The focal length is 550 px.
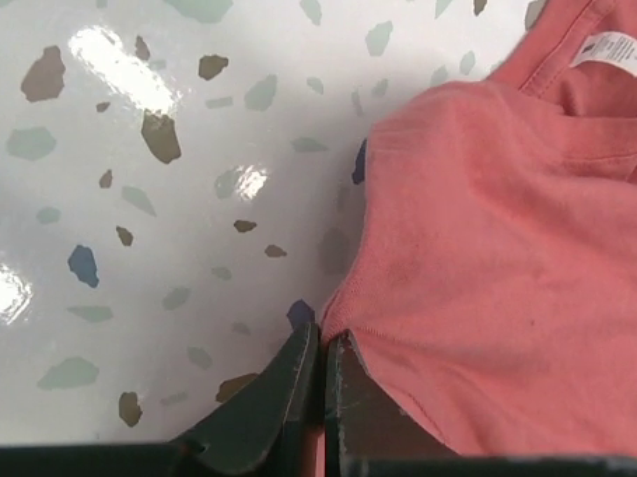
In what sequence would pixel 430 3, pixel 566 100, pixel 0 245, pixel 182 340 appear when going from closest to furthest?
pixel 0 245, pixel 182 340, pixel 430 3, pixel 566 100

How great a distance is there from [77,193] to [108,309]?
44 millimetres

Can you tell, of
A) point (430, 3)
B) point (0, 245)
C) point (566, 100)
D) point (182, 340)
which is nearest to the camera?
point (0, 245)

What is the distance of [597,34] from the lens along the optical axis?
26.0 cm

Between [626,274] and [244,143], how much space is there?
0.21m

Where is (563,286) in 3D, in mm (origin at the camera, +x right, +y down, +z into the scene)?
(125, 24, 270)

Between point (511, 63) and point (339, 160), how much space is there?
0.319ft

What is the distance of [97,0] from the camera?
7.87 inches

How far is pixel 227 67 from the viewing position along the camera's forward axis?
215 mm

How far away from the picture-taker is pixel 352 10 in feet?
0.75

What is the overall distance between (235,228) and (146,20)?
0.08 meters

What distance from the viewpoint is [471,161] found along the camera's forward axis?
0.24m

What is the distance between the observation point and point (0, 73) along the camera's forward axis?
0.633 ft

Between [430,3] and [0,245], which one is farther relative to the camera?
[430,3]

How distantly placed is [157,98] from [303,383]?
5.70 inches

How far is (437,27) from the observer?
23.9 cm

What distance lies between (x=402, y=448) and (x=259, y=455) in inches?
0.76

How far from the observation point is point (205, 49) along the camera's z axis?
21.2 centimetres

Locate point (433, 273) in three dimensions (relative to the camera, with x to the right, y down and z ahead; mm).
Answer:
(49, 15, 229)

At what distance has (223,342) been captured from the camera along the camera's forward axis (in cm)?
22.2

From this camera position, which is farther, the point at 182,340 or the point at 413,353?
the point at 413,353

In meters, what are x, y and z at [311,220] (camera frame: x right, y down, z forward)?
(-0.003, -0.007, 0.229)

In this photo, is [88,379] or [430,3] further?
[430,3]
